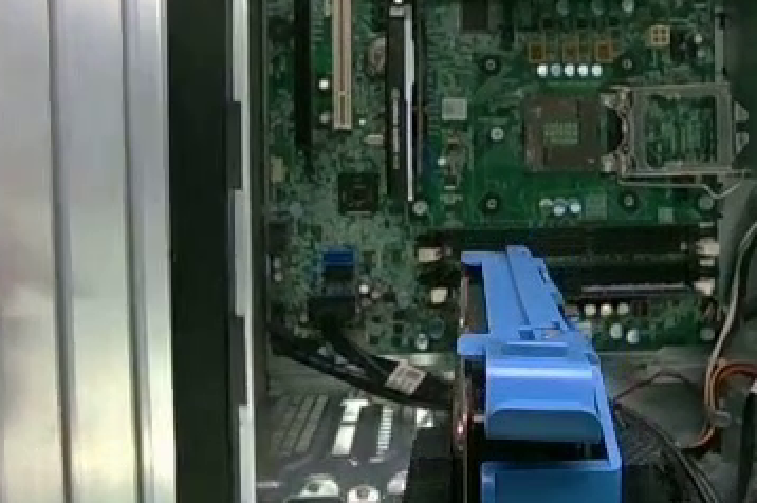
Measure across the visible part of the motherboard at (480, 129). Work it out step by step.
Physical size ~ 24.6 cm
Opposite edges: (267, 127), (732, 133)
Size in the image = sqrt((732 - 267)**2 + (133 - 127)**2) = 465 px
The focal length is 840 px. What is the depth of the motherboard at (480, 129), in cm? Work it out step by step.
Distance = focal length * physical size / size in the image = 840 * 24.6 / 465 = 44.4 cm
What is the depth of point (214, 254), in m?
0.29
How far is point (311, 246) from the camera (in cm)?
44.7
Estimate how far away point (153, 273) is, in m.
0.46
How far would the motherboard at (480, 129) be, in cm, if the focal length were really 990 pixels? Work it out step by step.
Distance = focal length * physical size / size in the image = 990 * 24.6 / 465 = 52.4 cm
